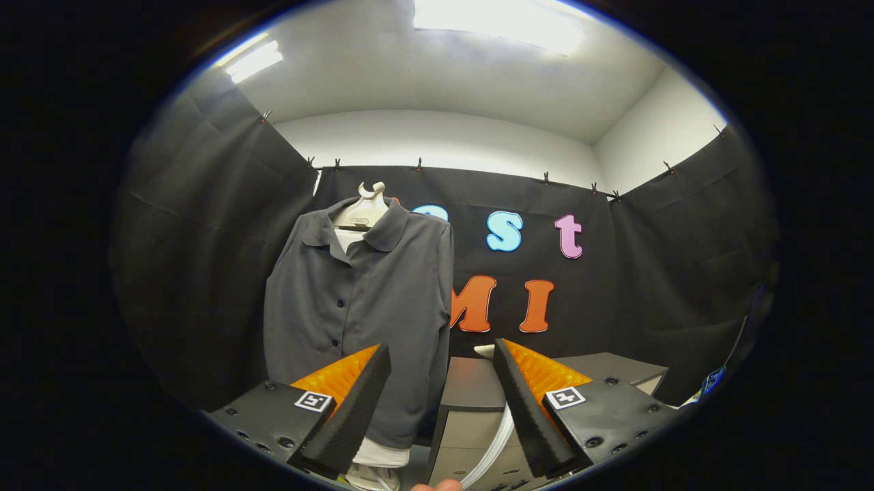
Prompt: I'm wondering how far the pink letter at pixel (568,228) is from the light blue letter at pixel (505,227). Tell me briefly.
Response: They're about 41.6 centimeters apart.

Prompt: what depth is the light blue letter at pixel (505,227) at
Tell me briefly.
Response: Looks like 120.6 centimeters.

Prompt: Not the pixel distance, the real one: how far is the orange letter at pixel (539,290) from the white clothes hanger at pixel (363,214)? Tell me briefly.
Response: Best guess: 98.3 centimeters.

